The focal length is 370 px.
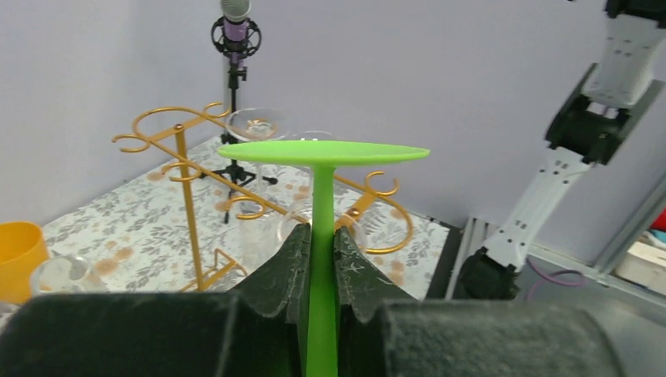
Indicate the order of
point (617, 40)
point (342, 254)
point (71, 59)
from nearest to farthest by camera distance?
point (342, 254)
point (617, 40)
point (71, 59)

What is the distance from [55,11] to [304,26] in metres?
0.49

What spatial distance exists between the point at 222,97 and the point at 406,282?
73.0 centimetres

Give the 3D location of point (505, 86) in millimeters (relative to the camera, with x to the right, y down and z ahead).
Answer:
(354, -209, 751)

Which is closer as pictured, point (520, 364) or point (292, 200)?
point (520, 364)

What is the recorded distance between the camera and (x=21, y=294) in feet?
1.51

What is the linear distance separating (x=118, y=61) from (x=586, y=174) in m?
0.98

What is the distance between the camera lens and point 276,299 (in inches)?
2.94

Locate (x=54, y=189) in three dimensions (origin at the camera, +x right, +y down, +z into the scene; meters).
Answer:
(-0.540, 0.002, 0.690)

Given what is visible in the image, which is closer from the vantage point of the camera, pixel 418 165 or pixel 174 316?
pixel 174 316

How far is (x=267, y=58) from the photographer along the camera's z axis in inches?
37.81

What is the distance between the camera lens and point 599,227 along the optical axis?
79.5 centimetres

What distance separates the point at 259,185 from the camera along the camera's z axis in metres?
0.89

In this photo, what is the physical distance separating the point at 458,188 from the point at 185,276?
0.64 meters

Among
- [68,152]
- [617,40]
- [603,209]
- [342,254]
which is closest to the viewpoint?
[342,254]

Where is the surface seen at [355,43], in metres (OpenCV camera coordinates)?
(0.053, -0.334, 0.842)

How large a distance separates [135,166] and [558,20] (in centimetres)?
93.0

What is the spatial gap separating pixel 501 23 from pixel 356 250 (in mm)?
748

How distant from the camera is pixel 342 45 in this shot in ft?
2.81

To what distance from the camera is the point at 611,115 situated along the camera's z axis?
20.13 inches

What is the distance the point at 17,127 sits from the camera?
595 mm

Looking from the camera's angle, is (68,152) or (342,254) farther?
(68,152)

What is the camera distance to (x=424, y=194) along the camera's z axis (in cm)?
95.0
